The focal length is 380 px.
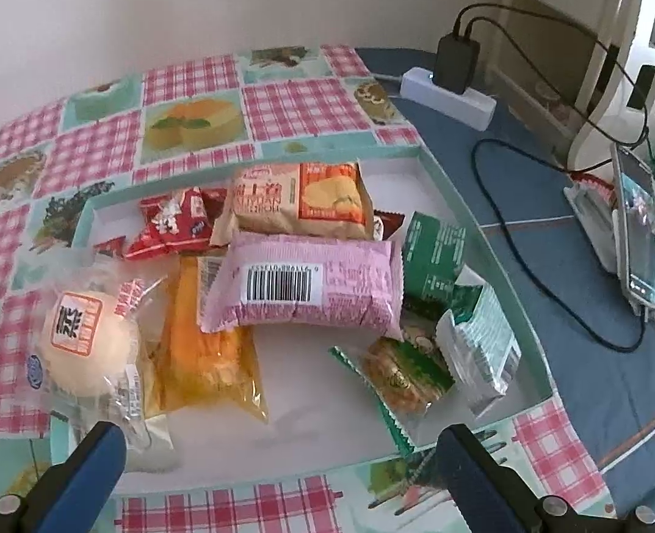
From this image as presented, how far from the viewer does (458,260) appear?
0.797 ft

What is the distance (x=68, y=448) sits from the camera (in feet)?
0.52

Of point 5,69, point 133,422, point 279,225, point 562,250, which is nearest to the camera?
point 133,422

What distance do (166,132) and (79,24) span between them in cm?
26.5

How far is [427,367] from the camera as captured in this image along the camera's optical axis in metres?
0.19

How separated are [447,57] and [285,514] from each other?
0.45 m

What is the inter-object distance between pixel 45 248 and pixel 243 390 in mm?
245

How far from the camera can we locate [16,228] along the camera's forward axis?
0.28m

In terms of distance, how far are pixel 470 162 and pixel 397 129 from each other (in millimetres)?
83

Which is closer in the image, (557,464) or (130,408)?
(130,408)

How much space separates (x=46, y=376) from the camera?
0.478 ft

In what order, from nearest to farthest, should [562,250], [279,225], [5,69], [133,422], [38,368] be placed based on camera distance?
1. [38,368]
2. [133,422]
3. [279,225]
4. [562,250]
5. [5,69]

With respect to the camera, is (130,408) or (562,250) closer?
(130,408)

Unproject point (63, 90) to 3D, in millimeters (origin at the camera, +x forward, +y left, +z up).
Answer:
(425, 385, 288)

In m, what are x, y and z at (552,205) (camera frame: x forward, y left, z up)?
(0.337, -0.234, 0.070)

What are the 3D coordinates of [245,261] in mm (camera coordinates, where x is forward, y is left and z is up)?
(190, 42, 3)

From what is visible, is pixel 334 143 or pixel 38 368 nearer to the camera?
pixel 38 368

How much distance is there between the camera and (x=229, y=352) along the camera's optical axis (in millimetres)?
185

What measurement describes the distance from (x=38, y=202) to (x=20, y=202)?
32 millimetres

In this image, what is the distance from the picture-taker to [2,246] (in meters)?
0.27

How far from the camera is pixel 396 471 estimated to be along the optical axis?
0.612 ft

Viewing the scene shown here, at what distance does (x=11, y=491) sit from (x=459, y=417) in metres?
0.30

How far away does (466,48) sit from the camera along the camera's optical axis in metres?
0.35
